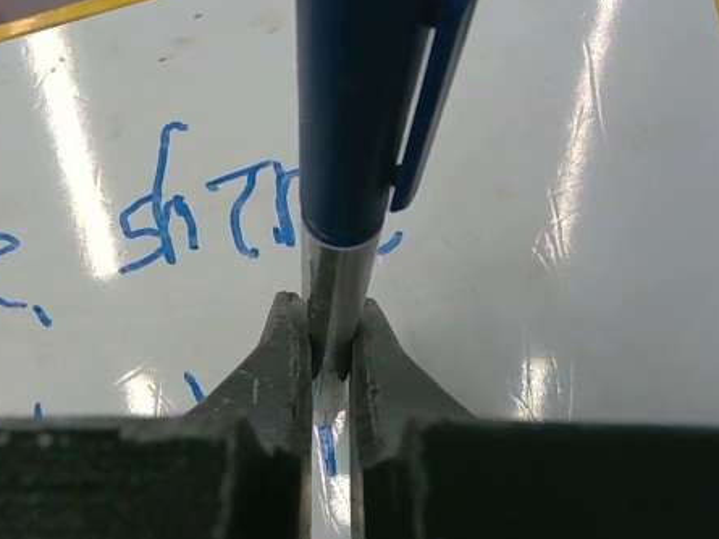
Next: the spot at x=430, y=276 or the spot at x=5, y=454, which is closer to the camera? spot at x=5, y=454
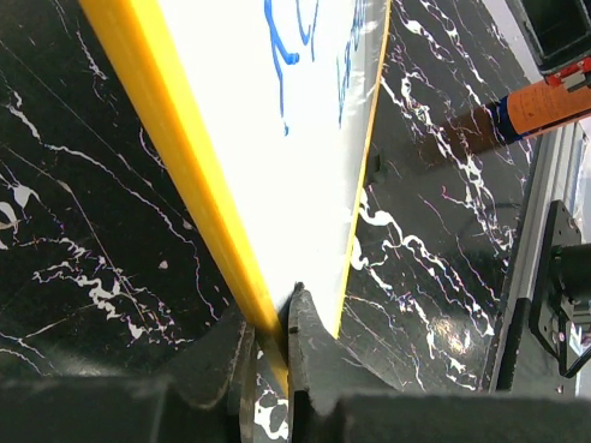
Next: the spot at x=117, y=121 or the spot at x=279, y=354, which is closer to the camera? spot at x=279, y=354
